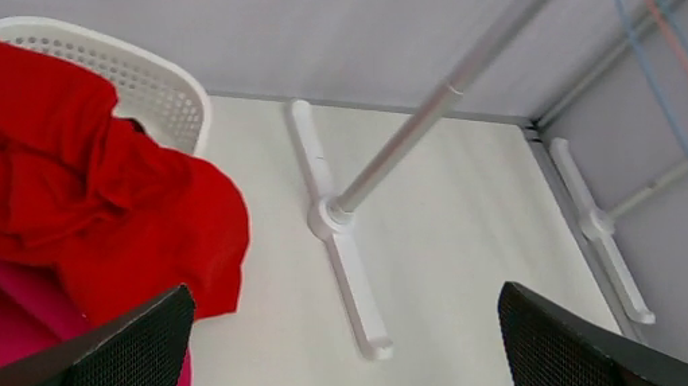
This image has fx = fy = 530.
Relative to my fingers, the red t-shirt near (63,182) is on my left.
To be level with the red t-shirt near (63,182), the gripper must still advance 0.209 m.
